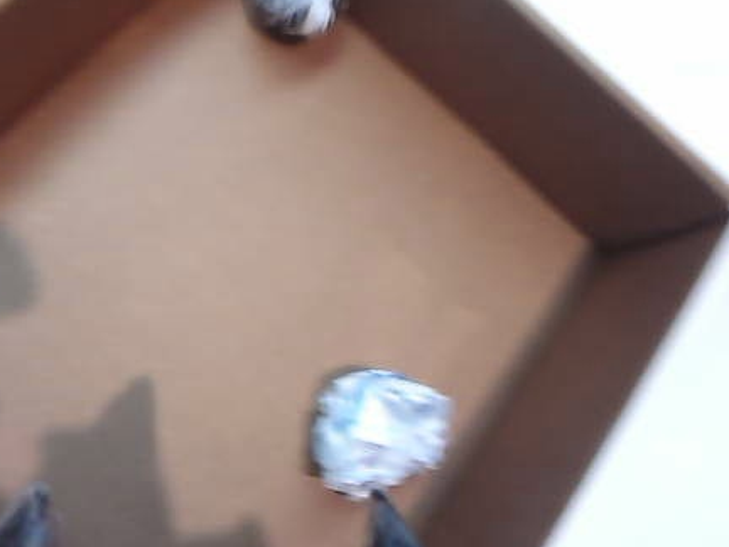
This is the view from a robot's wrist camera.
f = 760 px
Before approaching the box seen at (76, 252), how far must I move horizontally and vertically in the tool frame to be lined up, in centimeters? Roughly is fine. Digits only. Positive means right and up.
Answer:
-6, -5
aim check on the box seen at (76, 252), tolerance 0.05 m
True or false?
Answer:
false
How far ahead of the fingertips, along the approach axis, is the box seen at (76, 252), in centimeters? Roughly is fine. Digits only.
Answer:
14
